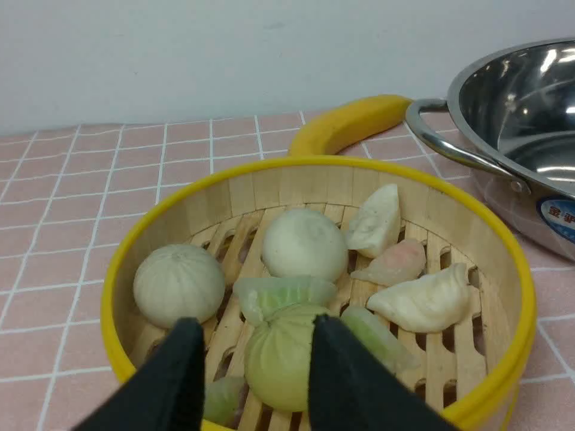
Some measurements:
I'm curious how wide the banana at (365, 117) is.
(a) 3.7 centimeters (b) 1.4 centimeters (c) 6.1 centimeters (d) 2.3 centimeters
a

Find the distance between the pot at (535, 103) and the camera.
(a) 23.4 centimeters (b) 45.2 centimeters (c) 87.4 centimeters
b

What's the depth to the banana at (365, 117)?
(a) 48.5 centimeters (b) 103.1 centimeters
a

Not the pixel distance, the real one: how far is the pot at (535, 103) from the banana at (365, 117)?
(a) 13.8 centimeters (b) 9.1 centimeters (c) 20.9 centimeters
a

